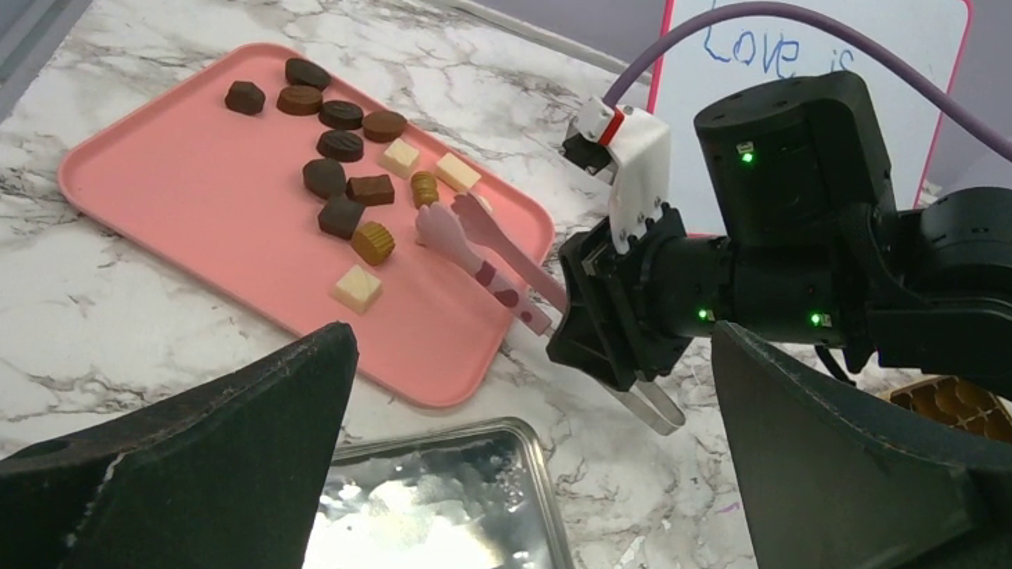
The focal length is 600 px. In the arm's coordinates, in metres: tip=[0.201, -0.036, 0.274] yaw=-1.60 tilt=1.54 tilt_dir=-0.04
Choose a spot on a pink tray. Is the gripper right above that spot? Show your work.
Pink tray: pixel (186, 176)
Where the gripper would land: (354, 554)
Error right in the image ≈ -0.164 m
Error up in the image ≈ 0.229 m
Image right, in the arm's axes = (cos(yaw), sin(yaw)) = (cos(-1.60), sin(-1.60)) = (-0.029, -1.000)
Image up, in the arm's axes = (-sin(yaw), cos(yaw)) = (1.000, -0.029)
Move = error right × image right + error up × image up = -0.164 × (-0.029, -1.000) + 0.229 × (1.000, -0.029) = (0.234, 0.157) m
Target = tip + move = (0.201, -0.036) + (0.234, 0.157) = (0.435, 0.121) m
Length of the move = √(0.234² + 0.157²) = 0.282 m
Lined up (within 0.02 m)? 0.282 ≥ 0.02, so no
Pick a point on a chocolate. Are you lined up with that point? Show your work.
Chocolate: pixel (341, 147)
Where the gripper would land: (354, 554)
Error right in the image ≈ -0.071 m
Error up in the image ≈ 0.288 m
Image right, in the arm's axes = (cos(yaw), sin(yaw)) = (cos(-1.60), sin(-1.60)) = (-0.029, -1.000)
Image up, in the arm's axes = (-sin(yaw), cos(yaw)) = (1.000, -0.029)
Move = error right × image right + error up × image up = -0.071 × (-0.029, -1.000) + 0.288 × (1.000, -0.029) = (0.290, 0.063) m
Target = tip + move = (0.201, -0.036) + (0.290, 0.063) = (0.491, 0.027) m
Length of the move = √(0.290² + 0.063²) = 0.297 m
Lined up (within 0.02 m)? 0.297 ≥ 0.02, so no
